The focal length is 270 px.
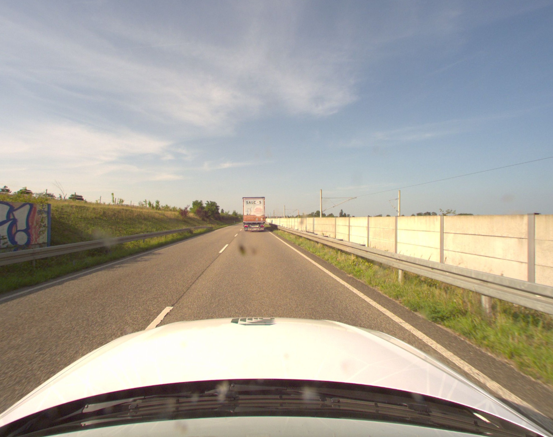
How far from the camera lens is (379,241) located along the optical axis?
24996 millimetres

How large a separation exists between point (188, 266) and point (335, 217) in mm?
30648

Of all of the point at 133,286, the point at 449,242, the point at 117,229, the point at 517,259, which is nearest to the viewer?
the point at 133,286

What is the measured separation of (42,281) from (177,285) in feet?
12.0

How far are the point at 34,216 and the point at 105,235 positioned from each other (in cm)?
715

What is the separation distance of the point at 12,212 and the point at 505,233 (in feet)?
66.2

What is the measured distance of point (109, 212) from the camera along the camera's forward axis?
23084mm

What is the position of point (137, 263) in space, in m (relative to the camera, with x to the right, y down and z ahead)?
(-5.11, 1.63, 9.26)

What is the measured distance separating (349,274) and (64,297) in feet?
21.8

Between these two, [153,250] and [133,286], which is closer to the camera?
[133,286]

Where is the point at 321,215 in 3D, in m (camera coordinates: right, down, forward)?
(7.01, -0.53, 44.34)

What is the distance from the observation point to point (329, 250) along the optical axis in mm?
11459

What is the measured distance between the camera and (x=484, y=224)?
14354mm

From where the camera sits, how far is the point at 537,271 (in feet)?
39.1

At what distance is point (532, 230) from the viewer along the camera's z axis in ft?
39.6

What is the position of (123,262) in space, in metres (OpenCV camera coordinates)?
(-5.75, 1.63, 9.45)

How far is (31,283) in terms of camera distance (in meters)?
5.93

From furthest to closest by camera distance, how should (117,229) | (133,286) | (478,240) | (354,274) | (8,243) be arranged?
(117,229) > (478,240) > (8,243) > (354,274) > (133,286)

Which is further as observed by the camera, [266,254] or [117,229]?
[117,229]

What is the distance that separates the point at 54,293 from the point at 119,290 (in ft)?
4.33

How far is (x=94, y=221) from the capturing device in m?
18.2

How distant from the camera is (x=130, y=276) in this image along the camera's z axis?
7003 millimetres

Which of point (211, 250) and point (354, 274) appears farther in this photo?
point (211, 250)
